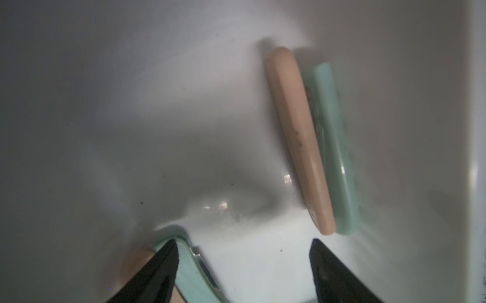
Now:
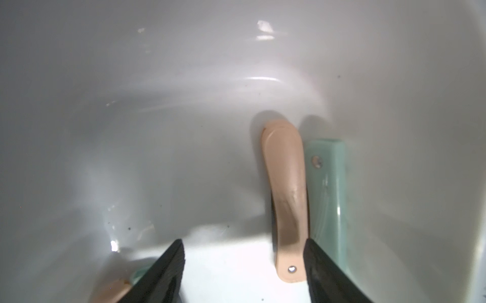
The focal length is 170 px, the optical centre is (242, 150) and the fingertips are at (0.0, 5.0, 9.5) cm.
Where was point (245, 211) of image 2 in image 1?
[249, 163]
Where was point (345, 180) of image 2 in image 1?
[338, 106]
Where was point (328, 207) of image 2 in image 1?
[326, 140]
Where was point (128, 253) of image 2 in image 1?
[146, 225]
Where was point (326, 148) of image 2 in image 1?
[310, 76]
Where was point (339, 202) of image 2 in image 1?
[336, 131]
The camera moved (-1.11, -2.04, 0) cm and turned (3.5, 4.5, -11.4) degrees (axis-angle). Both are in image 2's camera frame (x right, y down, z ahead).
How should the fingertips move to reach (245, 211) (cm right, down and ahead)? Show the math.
Same point in image 1: (249, 163)
Lens distortion: small, but non-square pixels can throw off triangulation
Estimated depth ≈ 10.6 cm
Right of the camera ≈ 0.2 cm
Down from the camera ≈ 3.6 cm
From the fingertips = (right, down, depth) - fingertips = (0.2, 3.6, 10.6) - (0.0, 5.0, 9.5) = (0.2, -1.4, 1.1) cm
Would the fingertips close on that exact spot? no
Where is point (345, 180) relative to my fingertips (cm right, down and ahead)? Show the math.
Same point in image 1: (338, 106)
Lens distortion: small, but non-square pixels can throw off triangulation
Estimated depth ≈ 9.4 cm
Right of the camera = (x - centre x) × depth / focal length = (345 - 242) × 9.4 / 170 = 5.7 cm
Down from the camera = (y - centre y) × depth / focal length = (180 - 150) × 9.4 / 170 = 1.7 cm
From the fingertips = (right, down, depth) - fingertips = (5.7, 1.7, 9.4) - (0.0, 5.0, 9.5) = (5.7, -3.3, -0.1) cm
Would the fingertips close on that exact spot? no
